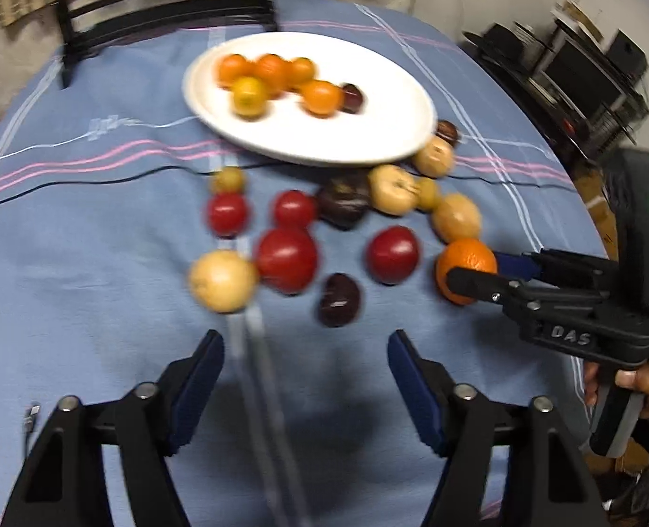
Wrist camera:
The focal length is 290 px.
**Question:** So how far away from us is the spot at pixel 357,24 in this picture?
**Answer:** Roughly 0.40 meters.

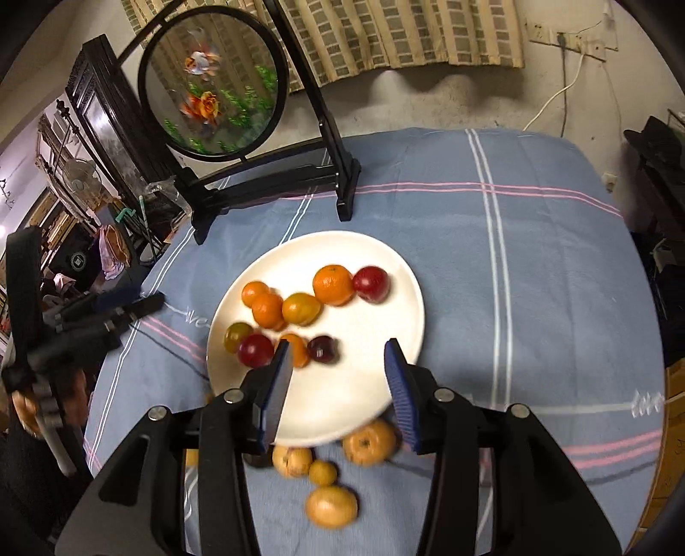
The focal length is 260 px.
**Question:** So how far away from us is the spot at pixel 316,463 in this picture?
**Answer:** Roughly 0.19 meters.

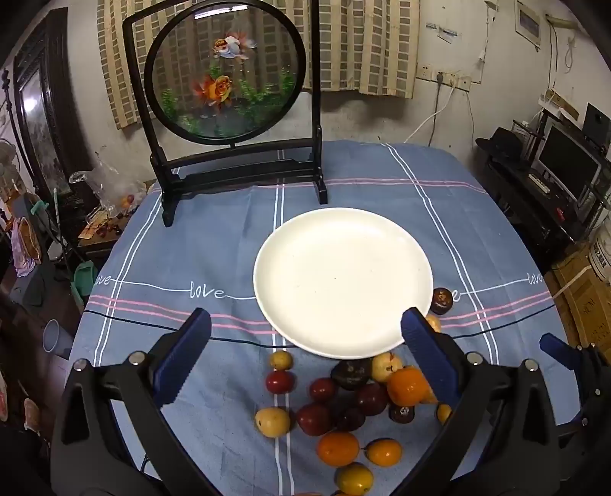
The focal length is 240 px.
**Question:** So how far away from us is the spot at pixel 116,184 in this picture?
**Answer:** Roughly 0.88 meters.

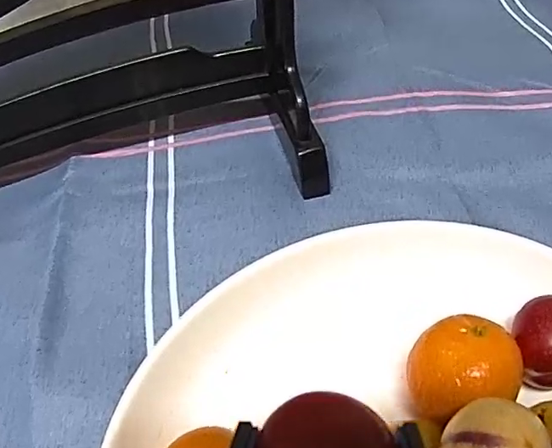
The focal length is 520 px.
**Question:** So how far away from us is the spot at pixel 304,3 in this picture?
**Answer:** Roughly 0.43 meters.

